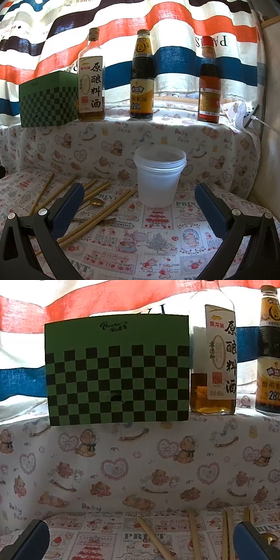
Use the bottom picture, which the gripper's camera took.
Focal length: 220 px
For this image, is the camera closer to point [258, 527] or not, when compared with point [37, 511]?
yes
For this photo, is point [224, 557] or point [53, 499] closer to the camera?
point [224, 557]
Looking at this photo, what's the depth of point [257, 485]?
30.7 cm
